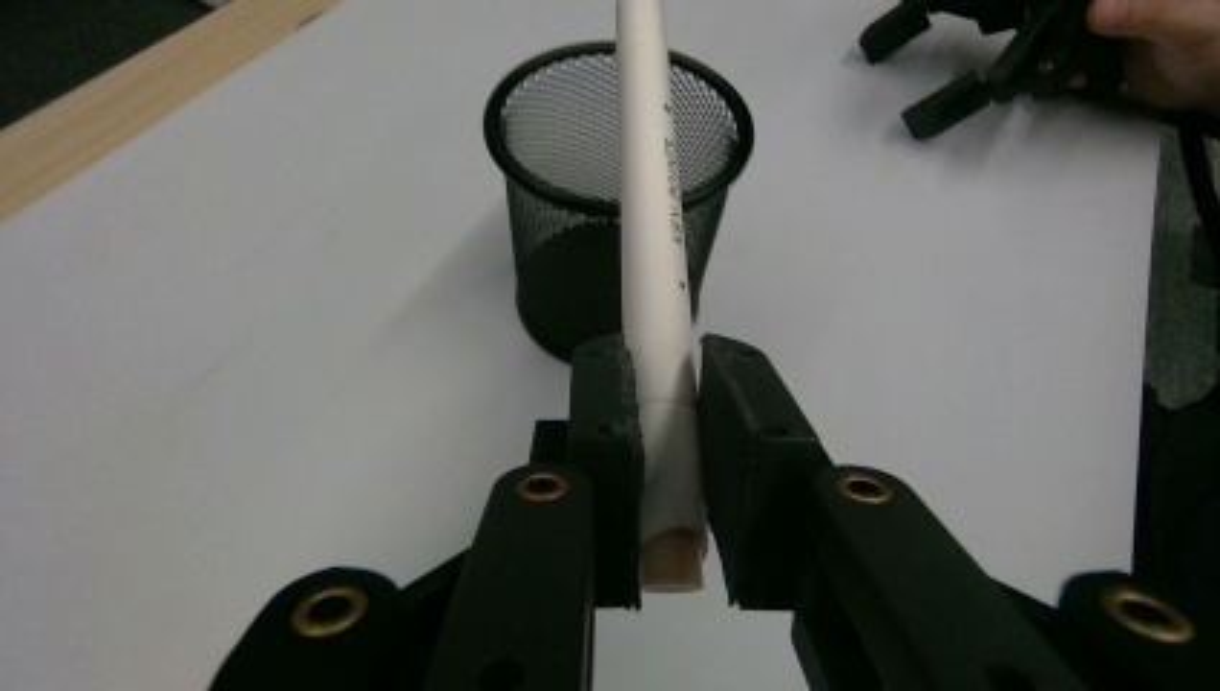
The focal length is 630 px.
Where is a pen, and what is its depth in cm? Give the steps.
Pixel: (654, 217)
Endpoints: (623, 298), (689, 294)
Size in the image = √((689 − 623)² + (298 − 294)²) = 66 px
True size ≈ 1.4 cm
Distance from the camera = focal length × true size ÷ size in the image = 630 × 1.4 ÷ 66 = 13.4 cm
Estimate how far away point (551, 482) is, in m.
0.074
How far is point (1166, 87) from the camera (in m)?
0.360
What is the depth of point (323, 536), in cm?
22.8
